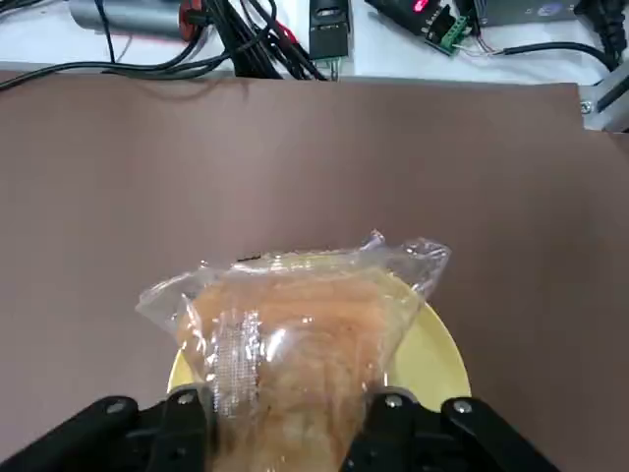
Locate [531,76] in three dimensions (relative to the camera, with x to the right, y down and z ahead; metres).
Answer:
(0.181, -0.139, 0.317)

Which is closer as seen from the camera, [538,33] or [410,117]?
[410,117]

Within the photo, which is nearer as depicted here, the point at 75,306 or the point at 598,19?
the point at 75,306

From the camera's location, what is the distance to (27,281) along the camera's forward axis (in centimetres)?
27.6

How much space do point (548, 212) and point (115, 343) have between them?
0.32 metres

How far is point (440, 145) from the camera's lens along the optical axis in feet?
0.96

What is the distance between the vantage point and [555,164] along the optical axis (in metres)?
0.28

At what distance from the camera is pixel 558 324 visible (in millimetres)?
257

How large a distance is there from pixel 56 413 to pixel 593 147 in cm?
42.8

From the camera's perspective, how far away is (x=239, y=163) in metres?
0.29

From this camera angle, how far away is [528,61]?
12.64 inches

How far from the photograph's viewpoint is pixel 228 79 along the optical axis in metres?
0.32

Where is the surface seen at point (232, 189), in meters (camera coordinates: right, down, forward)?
(-0.064, -0.040, 0.290)

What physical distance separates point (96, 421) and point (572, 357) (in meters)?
0.28

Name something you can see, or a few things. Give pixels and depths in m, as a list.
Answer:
- yellow plate (437, 359): 0.247 m

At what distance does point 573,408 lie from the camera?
0.801ft

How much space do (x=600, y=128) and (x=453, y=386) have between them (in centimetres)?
22.6

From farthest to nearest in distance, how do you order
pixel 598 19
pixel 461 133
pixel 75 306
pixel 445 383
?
pixel 598 19 > pixel 461 133 > pixel 75 306 > pixel 445 383
